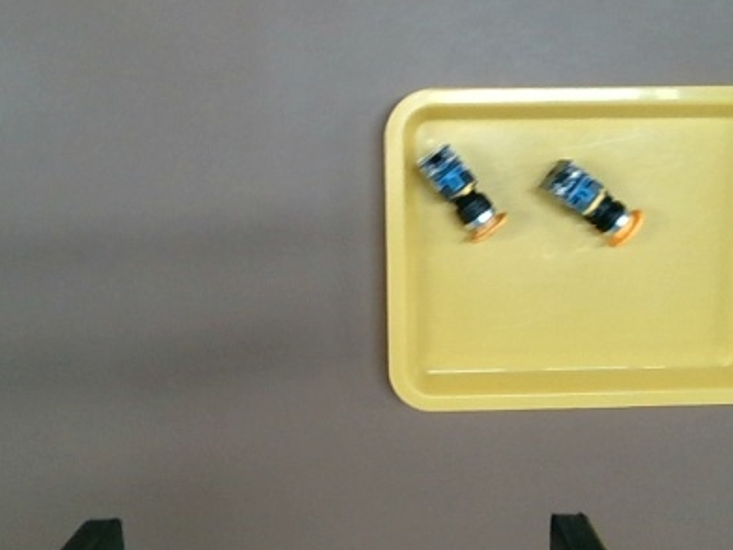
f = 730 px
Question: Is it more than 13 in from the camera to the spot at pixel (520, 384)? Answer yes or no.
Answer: yes

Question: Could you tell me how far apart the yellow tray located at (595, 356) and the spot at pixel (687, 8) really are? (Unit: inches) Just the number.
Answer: 11.7

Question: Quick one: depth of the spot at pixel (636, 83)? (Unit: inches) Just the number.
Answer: 22.9

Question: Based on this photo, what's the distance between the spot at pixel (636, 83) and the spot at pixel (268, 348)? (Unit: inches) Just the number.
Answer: 14.9

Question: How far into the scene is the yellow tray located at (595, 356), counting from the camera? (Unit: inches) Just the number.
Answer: 24.7

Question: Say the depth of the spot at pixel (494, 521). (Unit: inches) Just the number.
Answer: 25.9

